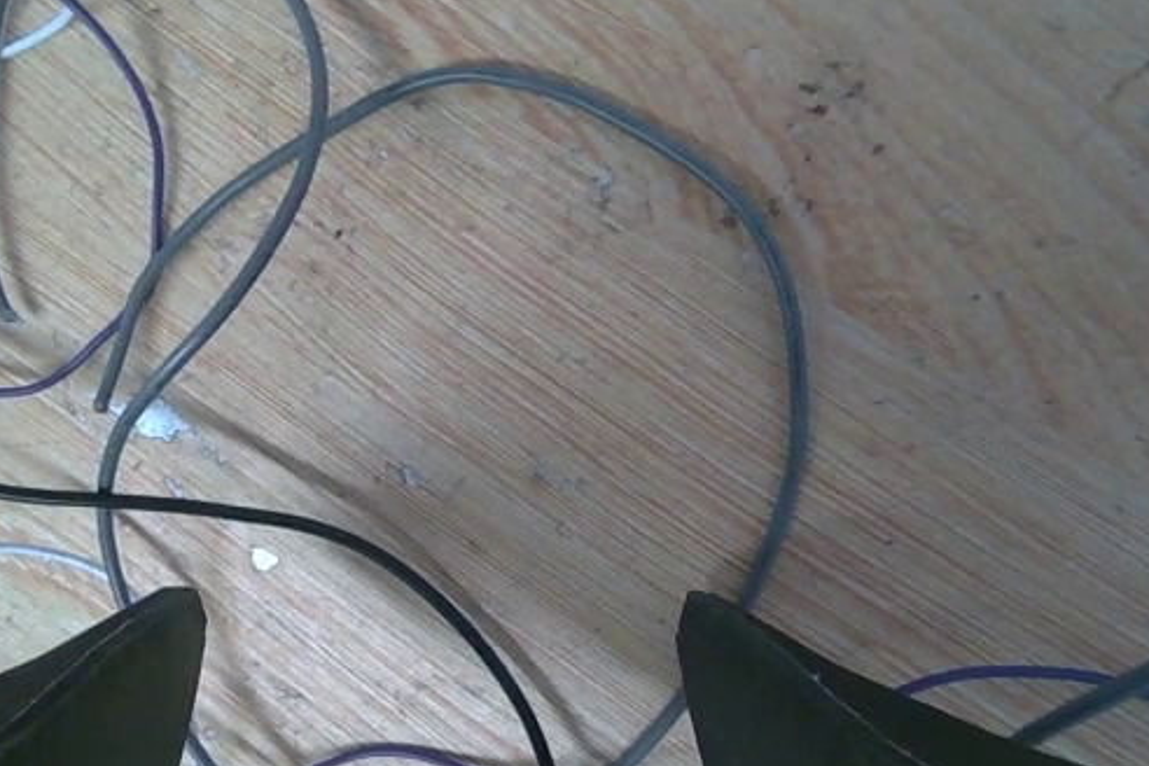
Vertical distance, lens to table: 15 centimeters
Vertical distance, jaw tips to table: 2 centimeters
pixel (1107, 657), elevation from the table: 0 centimeters
